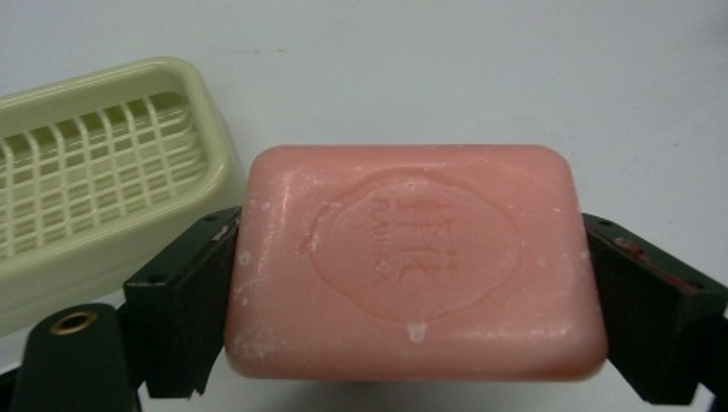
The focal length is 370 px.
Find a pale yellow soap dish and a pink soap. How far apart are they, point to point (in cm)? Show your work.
Pale yellow soap dish: at (119, 167), depth ≈ 15.5 cm
Pink soap: at (412, 277), depth ≈ 7.4 cm
Offset in the image plane ≈ 11.6 cm
Depth offset = 15.5 - 7.4 = 8.1 cm
Straight-line distance = sqrt(offset in the image plane^2 + depth offset^2) = sqrt(11.6^2 + 8.1^2) = 14.1 cm
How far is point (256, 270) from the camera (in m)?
0.076
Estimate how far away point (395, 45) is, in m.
0.219
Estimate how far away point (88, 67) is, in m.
0.206
